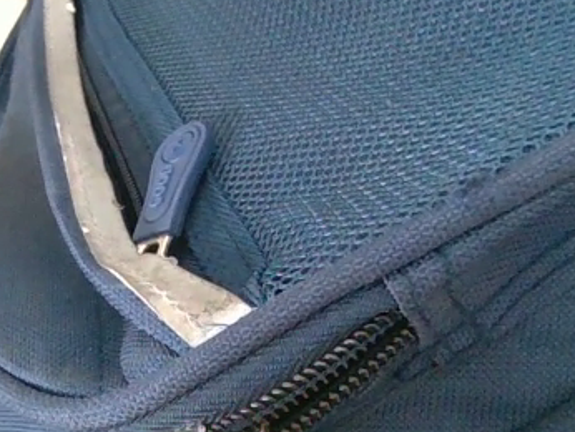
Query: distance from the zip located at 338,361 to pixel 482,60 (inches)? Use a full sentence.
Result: The 3D distance between the zip located at 338,361 and pixel 482,60 comes to 1.9 in.
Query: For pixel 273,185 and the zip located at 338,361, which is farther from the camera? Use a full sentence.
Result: Of pixel 273,185 and the zip located at 338,361, the one sitting further away is pixel 273,185.
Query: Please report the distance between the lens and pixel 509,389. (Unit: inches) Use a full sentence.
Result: In this image, the depth of pixel 509,389 is roughly 4.0 in.
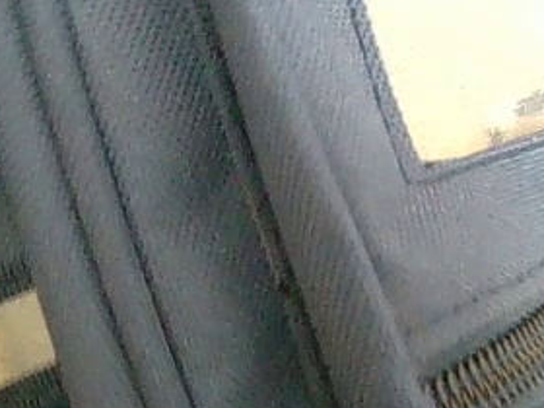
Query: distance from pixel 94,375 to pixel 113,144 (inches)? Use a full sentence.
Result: The 3D distance between pixel 94,375 and pixel 113,144 comes to 1.0 in.
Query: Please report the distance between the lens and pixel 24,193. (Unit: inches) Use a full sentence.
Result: In this image, the depth of pixel 24,193 is roughly 3.2 in.
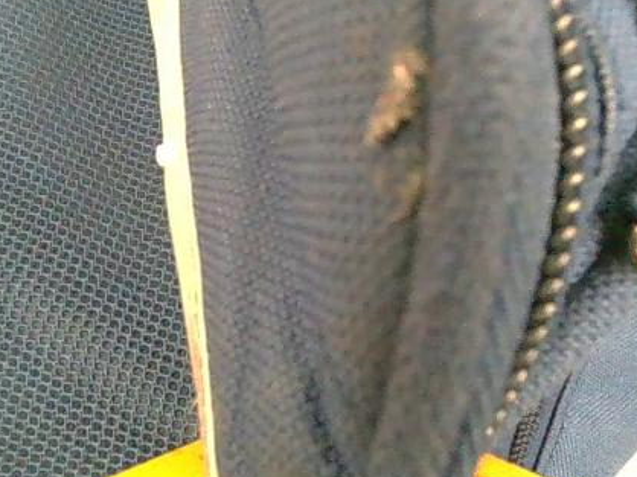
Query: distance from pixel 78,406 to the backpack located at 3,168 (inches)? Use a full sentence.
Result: The 3D distance between pixel 78,406 and the backpack located at 3,168 comes to 2.2 in.
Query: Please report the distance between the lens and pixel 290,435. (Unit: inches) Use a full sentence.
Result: In this image, the depth of pixel 290,435 is roughly 2.4 in.
